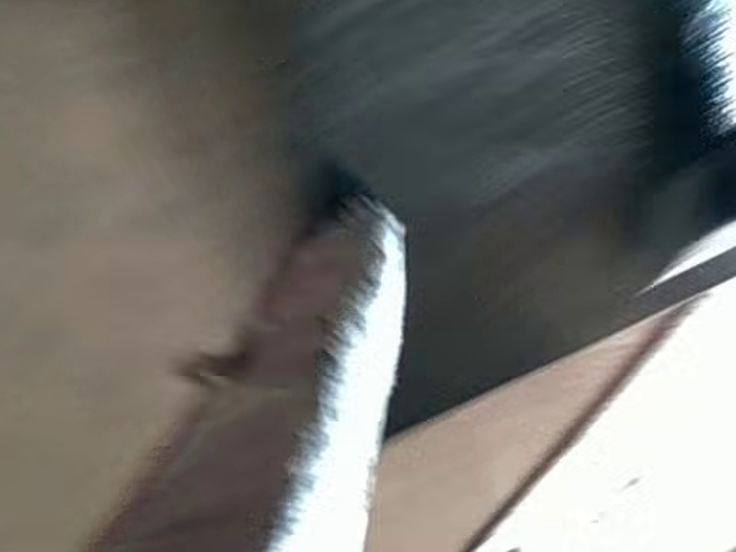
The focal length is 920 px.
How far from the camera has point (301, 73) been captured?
0.271 m

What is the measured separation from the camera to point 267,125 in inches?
11.68

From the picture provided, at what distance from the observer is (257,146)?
1.010ft

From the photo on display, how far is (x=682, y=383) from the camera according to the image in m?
0.775

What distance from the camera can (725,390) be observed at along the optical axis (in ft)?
2.788

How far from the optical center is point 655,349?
672 millimetres

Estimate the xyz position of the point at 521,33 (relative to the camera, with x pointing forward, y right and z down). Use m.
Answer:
(0.291, 0.049, -0.078)

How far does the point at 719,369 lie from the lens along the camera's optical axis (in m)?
0.779

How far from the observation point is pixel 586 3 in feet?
0.970

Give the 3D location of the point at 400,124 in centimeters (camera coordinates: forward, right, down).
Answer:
(30.6, 1.2, -5.0)

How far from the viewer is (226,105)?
0.297m
